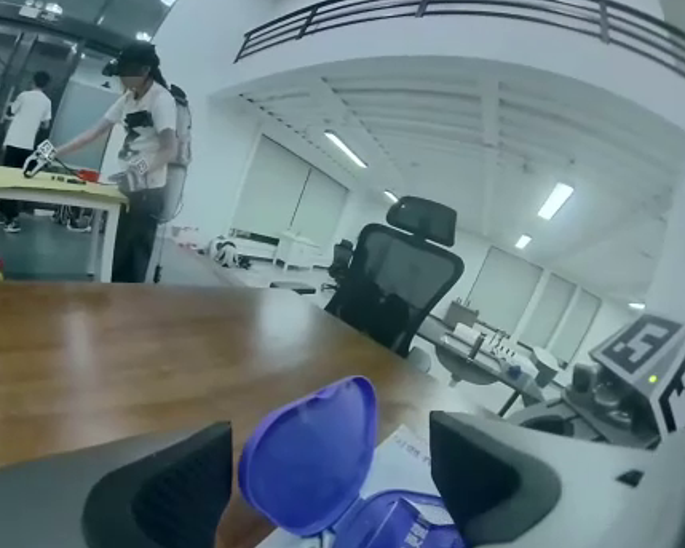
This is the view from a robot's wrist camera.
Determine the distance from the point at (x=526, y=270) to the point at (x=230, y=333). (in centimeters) In the real scene, the point at (x=526, y=270) and the point at (x=230, y=333) are separated by 662.4 cm, point to point.
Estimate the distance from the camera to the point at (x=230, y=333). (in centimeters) Looking through the camera, the point at (x=230, y=333) is about 29.1 cm away.
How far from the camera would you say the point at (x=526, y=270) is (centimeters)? The photo places the point at (x=526, y=270) at a depth of 508.5 cm.
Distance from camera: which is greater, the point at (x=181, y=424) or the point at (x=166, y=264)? For the point at (x=181, y=424) versus the point at (x=166, y=264), the deeper object is the point at (x=166, y=264).
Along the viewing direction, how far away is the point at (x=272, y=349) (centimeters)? The z-distance from the camera to the point at (x=272, y=349) is 29.4 cm.
